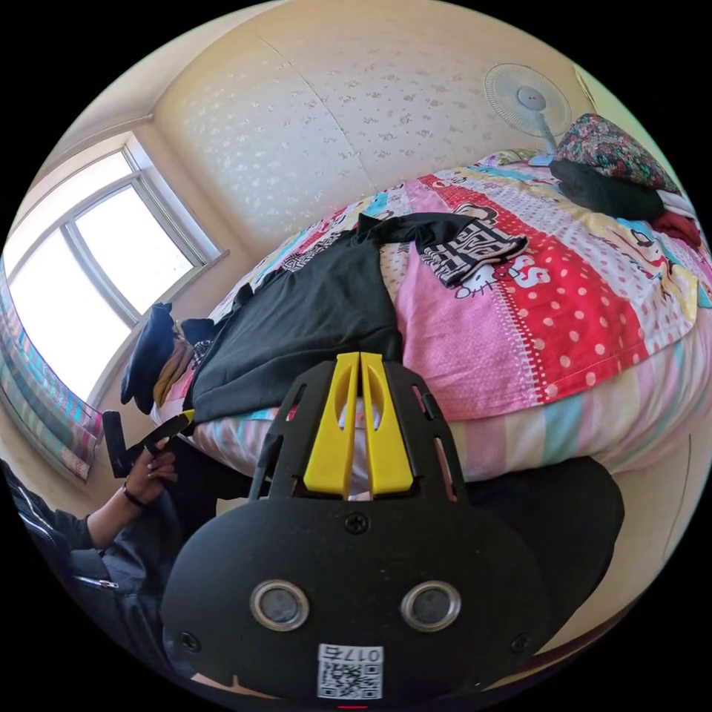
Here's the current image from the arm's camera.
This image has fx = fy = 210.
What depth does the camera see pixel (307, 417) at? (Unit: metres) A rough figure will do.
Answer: Approximately 0.08 m.
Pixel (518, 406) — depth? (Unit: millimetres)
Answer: That's 107 mm.
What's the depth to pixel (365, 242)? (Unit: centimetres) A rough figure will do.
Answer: Maybe 43 cm.
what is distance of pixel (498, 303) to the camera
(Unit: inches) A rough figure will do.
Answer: Maybe 6 in.
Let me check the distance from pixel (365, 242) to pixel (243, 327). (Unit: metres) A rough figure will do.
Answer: Roughly 0.35 m.
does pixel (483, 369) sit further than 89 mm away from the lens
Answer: yes
